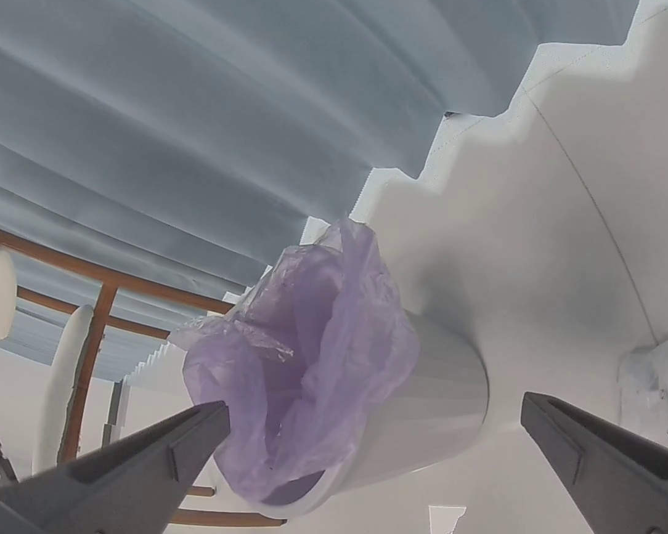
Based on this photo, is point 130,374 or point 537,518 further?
point 130,374

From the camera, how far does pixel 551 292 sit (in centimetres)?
31.1

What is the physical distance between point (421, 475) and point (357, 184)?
0.516 m

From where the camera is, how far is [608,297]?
0.846ft

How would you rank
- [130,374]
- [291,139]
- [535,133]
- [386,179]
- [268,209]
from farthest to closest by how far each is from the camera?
[130,374] → [268,209] → [386,179] → [291,139] → [535,133]

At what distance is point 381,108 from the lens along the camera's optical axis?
1.413ft

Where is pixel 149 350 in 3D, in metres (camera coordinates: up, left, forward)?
(-0.487, 1.078, 1.728)

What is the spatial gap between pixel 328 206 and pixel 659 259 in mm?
536

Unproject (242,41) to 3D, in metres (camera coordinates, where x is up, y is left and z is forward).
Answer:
(0.262, 0.115, 0.323)

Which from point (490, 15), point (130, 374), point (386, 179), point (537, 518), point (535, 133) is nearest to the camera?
point (537, 518)

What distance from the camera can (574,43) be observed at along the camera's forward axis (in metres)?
0.324

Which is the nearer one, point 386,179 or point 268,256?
point 386,179

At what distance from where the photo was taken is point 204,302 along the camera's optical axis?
638 mm

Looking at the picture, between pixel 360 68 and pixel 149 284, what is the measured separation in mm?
524

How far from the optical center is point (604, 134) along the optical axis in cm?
29.5

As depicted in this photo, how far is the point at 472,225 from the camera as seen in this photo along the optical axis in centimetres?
42.5

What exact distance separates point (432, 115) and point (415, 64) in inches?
3.94

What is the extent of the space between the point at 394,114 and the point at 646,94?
0.358 meters

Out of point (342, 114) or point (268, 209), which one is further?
point (268, 209)

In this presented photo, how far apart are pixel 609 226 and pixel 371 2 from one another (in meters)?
0.387

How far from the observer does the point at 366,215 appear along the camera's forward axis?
624 mm

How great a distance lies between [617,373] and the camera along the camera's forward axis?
23.1 cm

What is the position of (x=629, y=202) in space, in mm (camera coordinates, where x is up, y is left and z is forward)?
(69, -325, 258)
